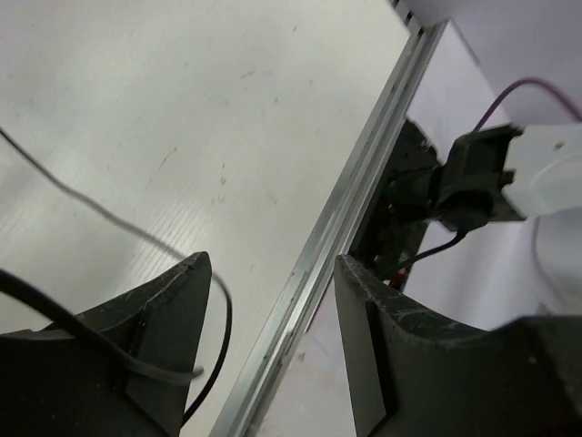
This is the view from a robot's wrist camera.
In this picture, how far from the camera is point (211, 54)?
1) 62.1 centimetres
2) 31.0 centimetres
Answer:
2)
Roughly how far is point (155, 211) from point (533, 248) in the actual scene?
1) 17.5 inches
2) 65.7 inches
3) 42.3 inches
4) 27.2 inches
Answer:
4)
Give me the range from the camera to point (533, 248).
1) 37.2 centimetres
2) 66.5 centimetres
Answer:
2)
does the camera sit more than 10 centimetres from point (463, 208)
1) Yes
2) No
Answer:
1)
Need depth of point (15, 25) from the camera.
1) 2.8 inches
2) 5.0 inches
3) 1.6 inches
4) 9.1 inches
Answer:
4)
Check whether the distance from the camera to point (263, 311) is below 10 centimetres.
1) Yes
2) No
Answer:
2)
